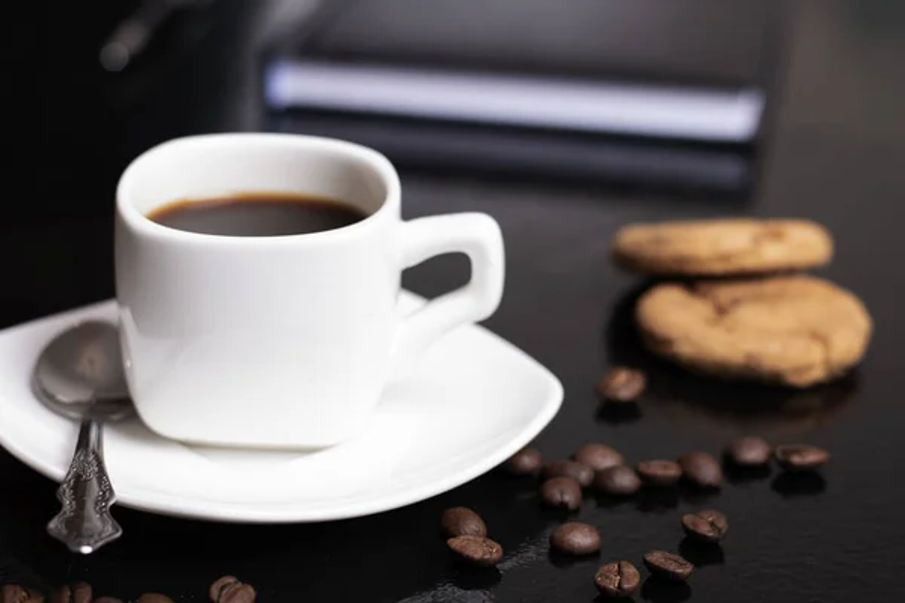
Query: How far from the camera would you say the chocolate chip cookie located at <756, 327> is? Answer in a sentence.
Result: The image puts the chocolate chip cookie located at <756, 327> at a depth of 0.571 meters.
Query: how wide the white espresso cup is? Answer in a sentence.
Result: A gripper closing on the white espresso cup needs an opening of about 0.073 meters.
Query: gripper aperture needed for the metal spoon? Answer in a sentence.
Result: A grasp on the metal spoon requires a jaw opening of about 0.020 meters.
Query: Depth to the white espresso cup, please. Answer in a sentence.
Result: From where the picture was taken, the white espresso cup is about 0.479 meters away.
